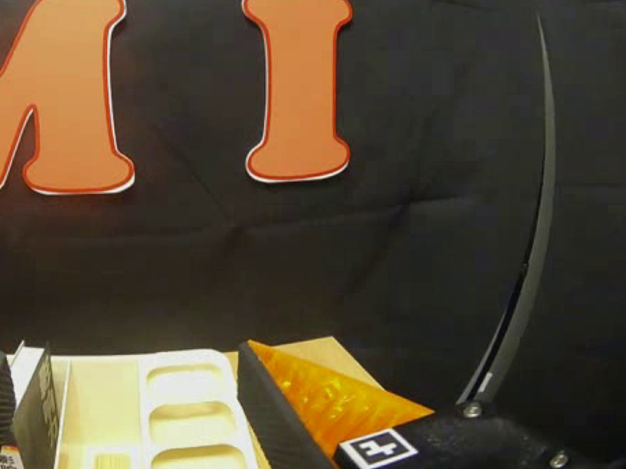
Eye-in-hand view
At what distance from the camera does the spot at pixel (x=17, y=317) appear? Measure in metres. roughly 0.582 m
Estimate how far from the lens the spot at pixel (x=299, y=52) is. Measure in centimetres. roughly 56.9 cm
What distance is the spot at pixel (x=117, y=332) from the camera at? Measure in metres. roughly 0.666 m
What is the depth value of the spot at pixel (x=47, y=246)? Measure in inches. roughly 21.5 in
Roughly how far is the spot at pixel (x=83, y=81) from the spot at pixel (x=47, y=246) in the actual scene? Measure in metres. roughly 0.275 m
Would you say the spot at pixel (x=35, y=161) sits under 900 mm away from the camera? yes
